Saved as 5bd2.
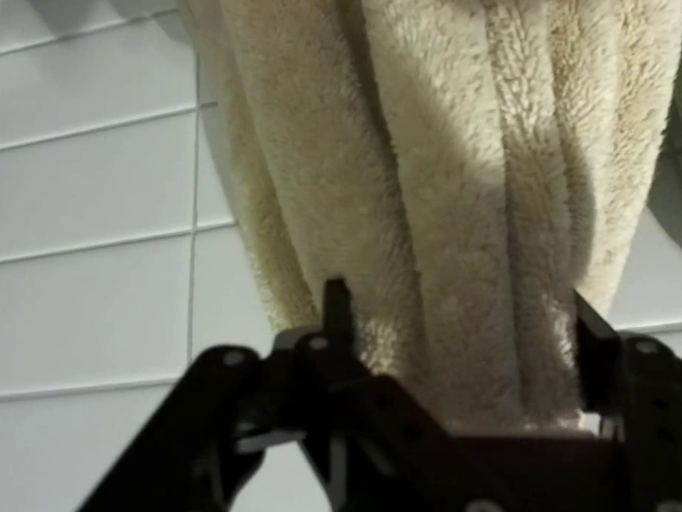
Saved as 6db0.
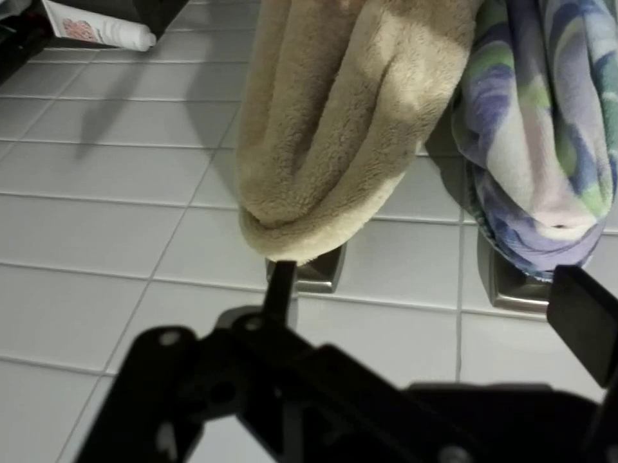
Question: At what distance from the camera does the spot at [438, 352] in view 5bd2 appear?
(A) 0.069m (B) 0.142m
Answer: (B) 0.142m

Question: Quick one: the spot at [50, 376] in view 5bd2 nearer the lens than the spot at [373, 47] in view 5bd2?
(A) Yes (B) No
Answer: (B) No

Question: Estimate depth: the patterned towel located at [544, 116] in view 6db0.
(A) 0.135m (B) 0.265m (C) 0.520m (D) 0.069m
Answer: (B) 0.265m

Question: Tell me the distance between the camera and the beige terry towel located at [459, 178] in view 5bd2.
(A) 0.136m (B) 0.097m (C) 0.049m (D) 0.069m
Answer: (A) 0.136m

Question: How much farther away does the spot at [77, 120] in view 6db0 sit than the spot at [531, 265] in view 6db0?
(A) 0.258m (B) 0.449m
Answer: (A) 0.258m

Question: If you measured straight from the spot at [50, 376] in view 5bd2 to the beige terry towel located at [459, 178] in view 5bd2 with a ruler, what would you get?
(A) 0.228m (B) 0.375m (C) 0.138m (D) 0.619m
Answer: (A) 0.228m

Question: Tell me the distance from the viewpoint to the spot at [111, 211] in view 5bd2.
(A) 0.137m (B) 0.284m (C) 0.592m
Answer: (B) 0.284m

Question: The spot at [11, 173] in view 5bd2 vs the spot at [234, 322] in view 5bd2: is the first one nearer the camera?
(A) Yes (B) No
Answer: (B) No

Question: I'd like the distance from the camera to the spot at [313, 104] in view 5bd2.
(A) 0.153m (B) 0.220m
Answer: (A) 0.153m

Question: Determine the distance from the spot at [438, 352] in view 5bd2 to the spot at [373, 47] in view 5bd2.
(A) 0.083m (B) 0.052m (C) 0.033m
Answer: (A) 0.083m

